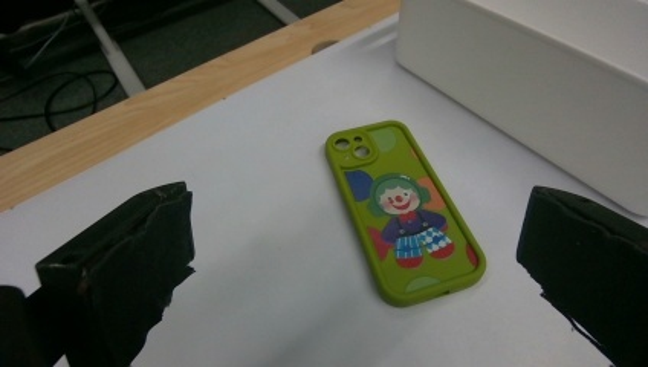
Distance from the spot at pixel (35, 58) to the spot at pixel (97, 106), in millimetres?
~463 millimetres.
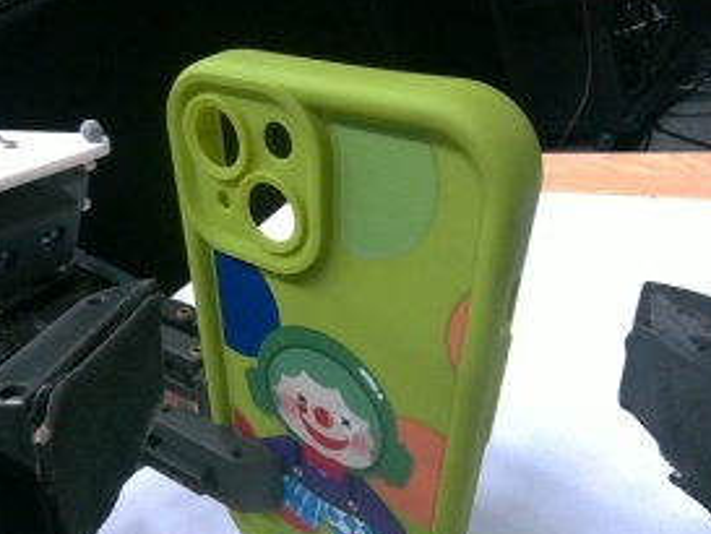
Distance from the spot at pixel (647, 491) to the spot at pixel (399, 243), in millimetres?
~219 millimetres.
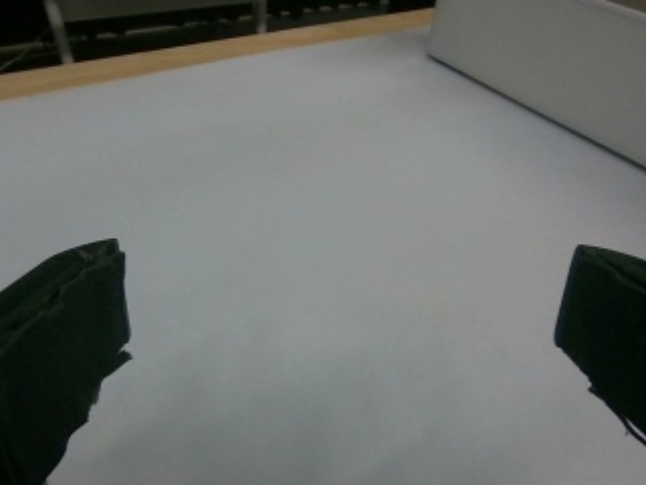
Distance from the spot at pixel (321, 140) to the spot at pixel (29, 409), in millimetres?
~291 millimetres.
